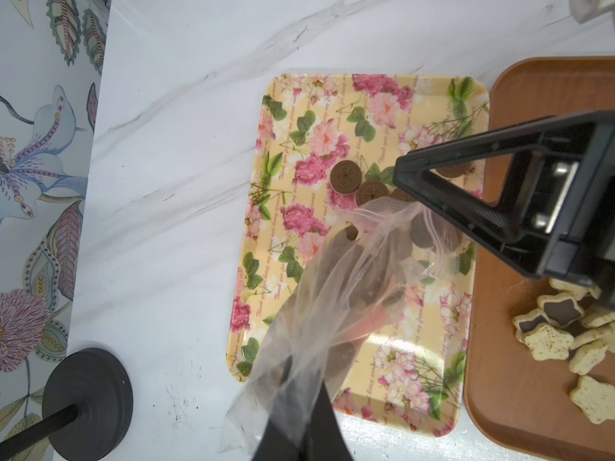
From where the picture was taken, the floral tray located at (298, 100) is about 274 mm away.
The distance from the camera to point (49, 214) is 346 mm.
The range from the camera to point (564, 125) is 96 mm.
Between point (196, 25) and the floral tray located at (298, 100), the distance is 164 mm.
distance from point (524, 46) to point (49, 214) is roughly 579 mm
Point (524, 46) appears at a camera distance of 238 mm.
